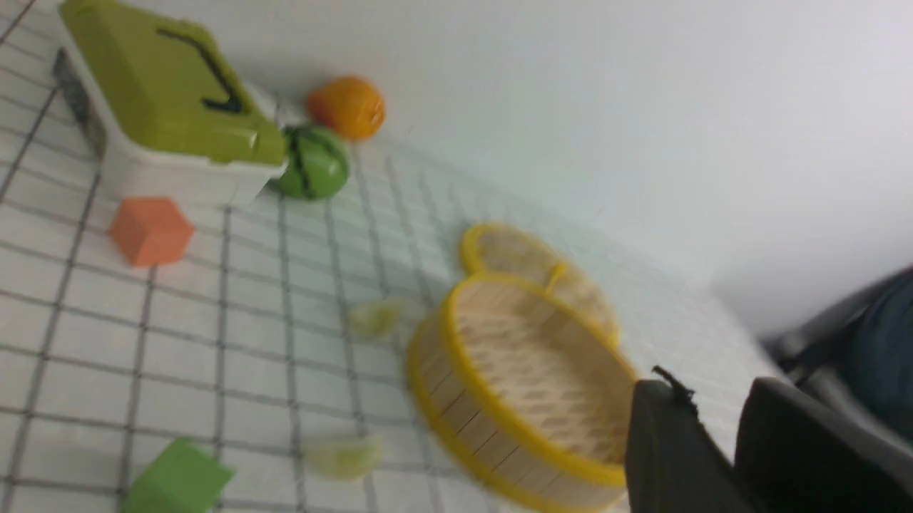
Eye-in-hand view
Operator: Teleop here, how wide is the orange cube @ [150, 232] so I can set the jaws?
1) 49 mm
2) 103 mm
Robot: 1
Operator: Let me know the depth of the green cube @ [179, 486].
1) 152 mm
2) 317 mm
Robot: 2
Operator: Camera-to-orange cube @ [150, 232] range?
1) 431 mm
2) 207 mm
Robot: 1
